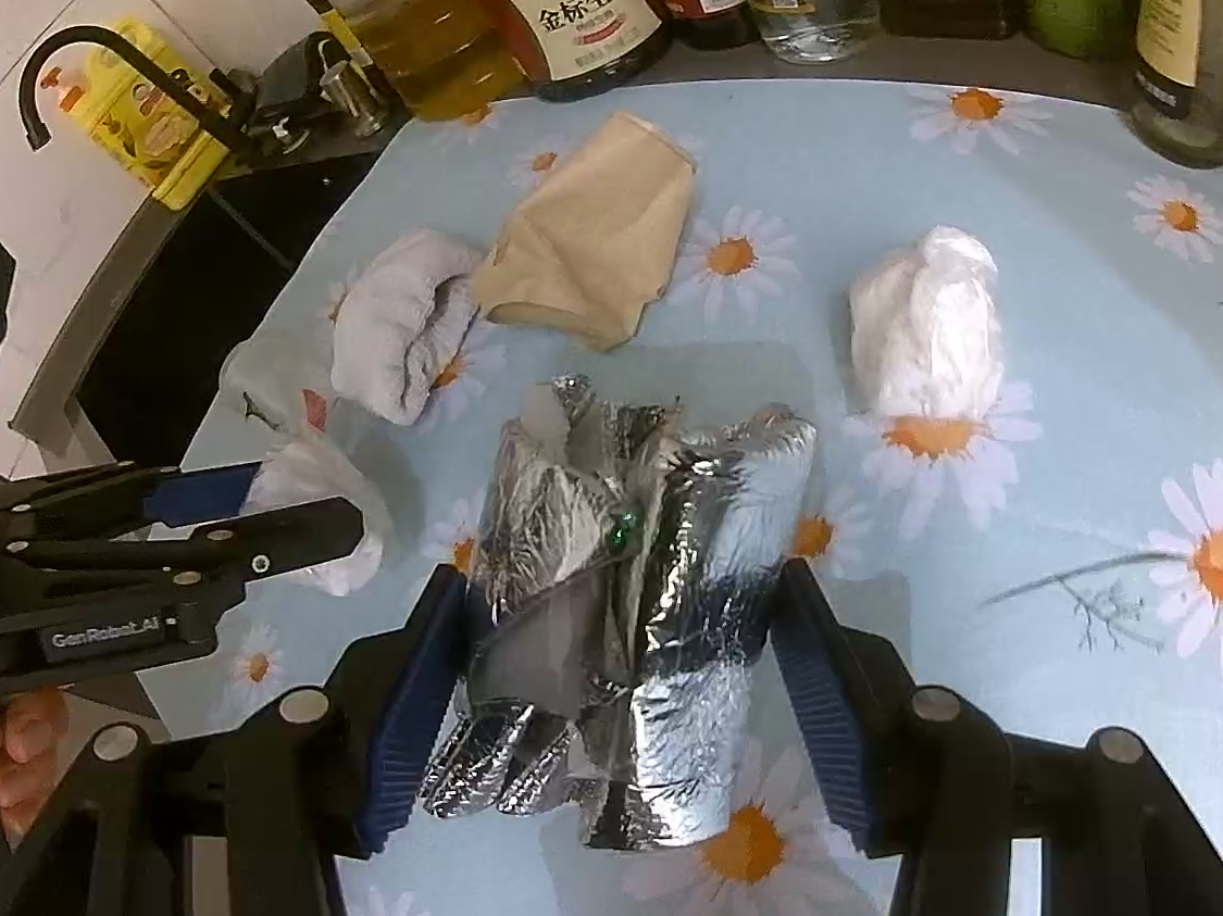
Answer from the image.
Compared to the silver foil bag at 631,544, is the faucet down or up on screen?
Up.

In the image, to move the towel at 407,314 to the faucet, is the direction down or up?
Up.

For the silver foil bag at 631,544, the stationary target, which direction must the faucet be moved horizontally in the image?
Right.

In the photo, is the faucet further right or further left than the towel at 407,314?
Left.

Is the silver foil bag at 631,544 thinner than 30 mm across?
No.

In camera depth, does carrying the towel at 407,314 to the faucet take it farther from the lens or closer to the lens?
Farther.

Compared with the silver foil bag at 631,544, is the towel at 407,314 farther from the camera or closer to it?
Farther.

